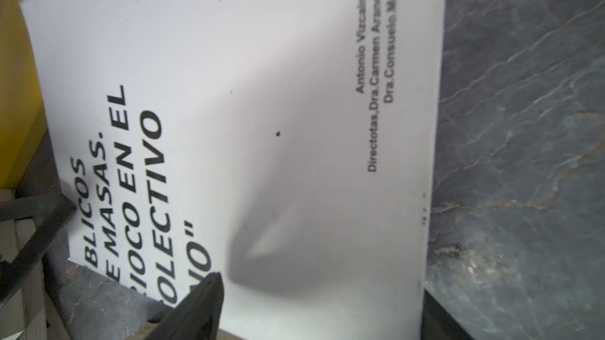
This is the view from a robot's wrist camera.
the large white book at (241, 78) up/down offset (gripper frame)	up 7.2cm
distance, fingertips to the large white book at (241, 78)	8.0cm
